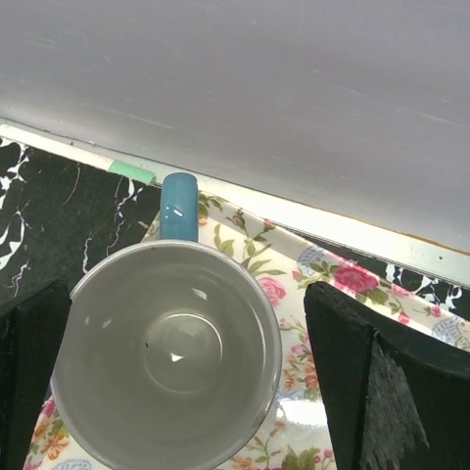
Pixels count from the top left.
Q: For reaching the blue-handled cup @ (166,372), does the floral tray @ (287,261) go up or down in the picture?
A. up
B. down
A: B. down
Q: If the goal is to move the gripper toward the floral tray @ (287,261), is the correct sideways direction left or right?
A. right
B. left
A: A. right
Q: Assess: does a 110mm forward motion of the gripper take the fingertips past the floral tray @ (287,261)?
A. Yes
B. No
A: A. Yes
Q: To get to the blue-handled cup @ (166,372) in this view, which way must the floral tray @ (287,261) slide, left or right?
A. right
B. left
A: B. left
